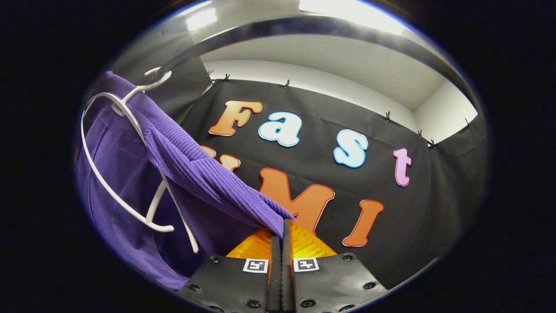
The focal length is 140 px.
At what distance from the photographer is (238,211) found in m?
0.111

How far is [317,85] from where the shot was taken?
3.468ft

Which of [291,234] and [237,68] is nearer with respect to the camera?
[291,234]

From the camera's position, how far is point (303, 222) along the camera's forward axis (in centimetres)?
56.0

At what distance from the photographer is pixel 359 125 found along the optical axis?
2.462 ft

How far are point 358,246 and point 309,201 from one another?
1.297ft

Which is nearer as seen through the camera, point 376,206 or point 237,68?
point 376,206

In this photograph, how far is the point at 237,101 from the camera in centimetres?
92.7

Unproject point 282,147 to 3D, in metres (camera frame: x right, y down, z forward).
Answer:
(0.018, -0.077, 0.736)

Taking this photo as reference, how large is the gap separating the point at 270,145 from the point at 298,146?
0.481 feet

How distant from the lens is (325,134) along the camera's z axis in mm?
745

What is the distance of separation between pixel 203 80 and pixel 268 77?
640 millimetres

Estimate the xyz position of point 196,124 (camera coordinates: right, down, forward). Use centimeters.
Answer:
(-60.5, -29.5, 86.8)

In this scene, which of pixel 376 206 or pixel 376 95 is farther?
pixel 376 95

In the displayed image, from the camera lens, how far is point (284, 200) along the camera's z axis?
611 mm

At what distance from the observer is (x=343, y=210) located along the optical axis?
569 mm

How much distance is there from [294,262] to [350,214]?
0.639 meters
